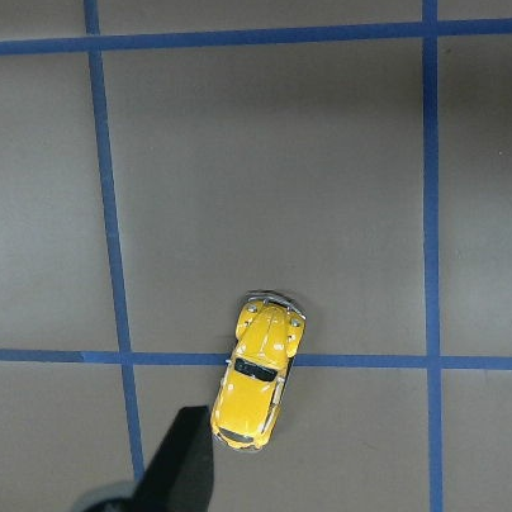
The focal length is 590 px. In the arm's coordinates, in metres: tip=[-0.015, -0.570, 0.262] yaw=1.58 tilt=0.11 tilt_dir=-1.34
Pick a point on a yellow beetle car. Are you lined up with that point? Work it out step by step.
Yellow beetle car: at (270, 325)
Spot straight below the gripper: (401, 238)
Gap right in the picture ≈ -0.094 m
Gap up in the picture ≈ -0.059 m
Picture right, in the arm's axes = (cos(yaw), sin(yaw)) = (cos(1.58), sin(1.58)) = (-0.009, 1.000)
Picture up, in the arm's axes = (-sin(yaw), cos(yaw)) = (-1.000, -0.009)
Move = gap right × picture right + gap up × picture up = -0.094 × (-0.009, 1.000) + (-0.059) × (-1.000, -0.009) = (0.060, -0.093) m
New position = tip + move = (-0.015, -0.570) + (0.060, -0.093) = (0.045, -0.663) m
Length of the move = √(0.060² + (-0.093)²) = 0.111 m
Lined up (within 0.02 m)? 0.111 ≥ 0.02, so no
